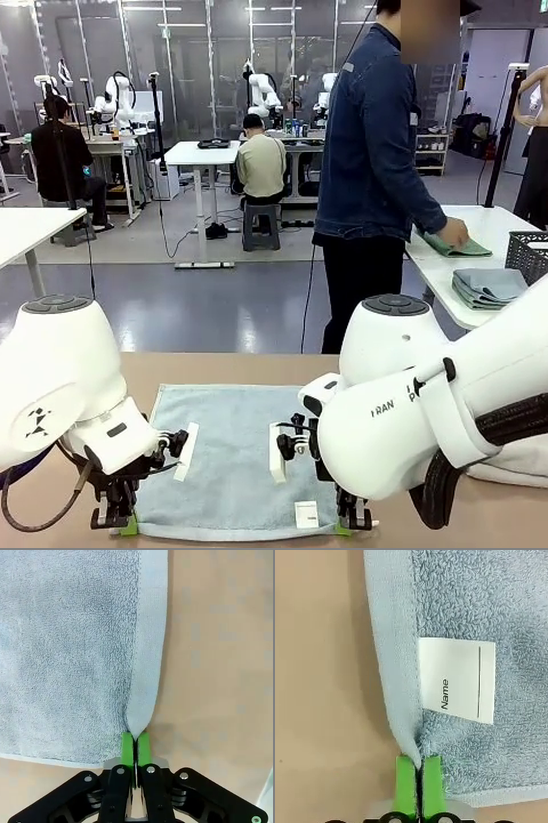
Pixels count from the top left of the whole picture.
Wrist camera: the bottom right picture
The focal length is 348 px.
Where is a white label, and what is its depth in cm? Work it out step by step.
Pixel: (457, 680)
Edges: (454, 715), (457, 639)
Apparent size = √((457 − 454)² + (715 − 639)²) = 76 px
Physical size ≈ 3.2 cm
Depth = focal length × physical size / apparent size = 348 × 3.2 / 76 = 14.7 cm
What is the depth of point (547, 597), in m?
0.137
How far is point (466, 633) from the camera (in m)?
0.139
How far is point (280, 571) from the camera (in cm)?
13.0
